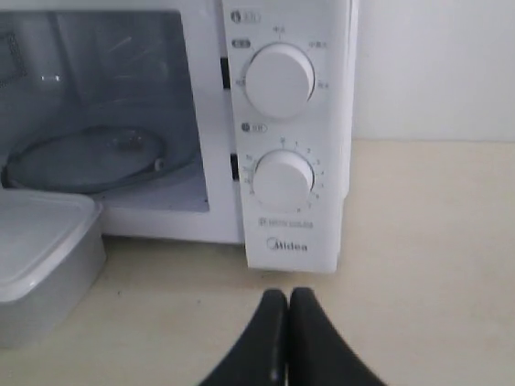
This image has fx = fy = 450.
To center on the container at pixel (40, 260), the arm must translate left.
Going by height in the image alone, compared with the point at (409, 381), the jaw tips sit higher.
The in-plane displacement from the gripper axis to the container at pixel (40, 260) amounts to 18.9 cm to the left and 9.2 cm down.
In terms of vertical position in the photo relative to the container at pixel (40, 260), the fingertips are further down.
